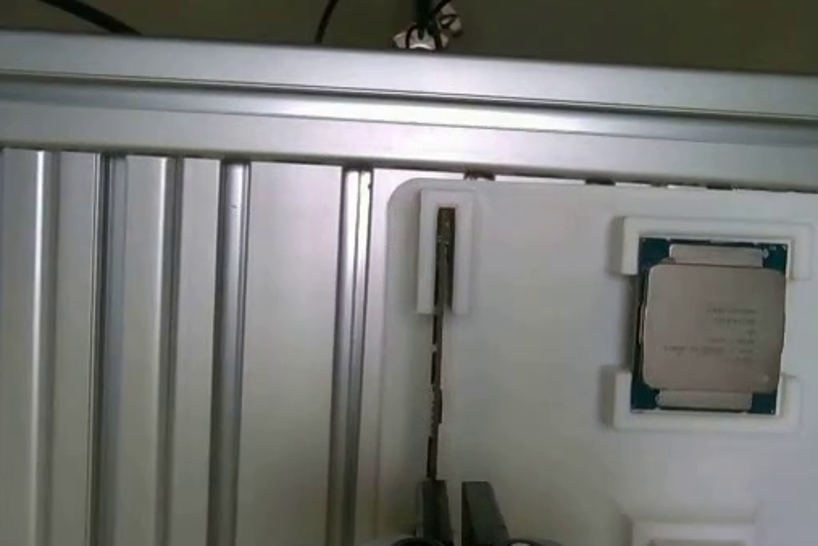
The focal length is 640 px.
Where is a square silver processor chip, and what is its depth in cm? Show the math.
Pixel: (712, 319)
Edge pixels: (710, 406), (715, 265)
Apparent size = sqrt((715 - 710)**2 + (406 - 265)**2) = 141 px
Real size ~ 4.3 cm
Distance = focal length * real size / apparent size = 640 * 4.3 / 141 = 19.5 cm
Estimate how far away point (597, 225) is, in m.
0.200
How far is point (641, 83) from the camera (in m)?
0.206
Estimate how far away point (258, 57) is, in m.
0.204
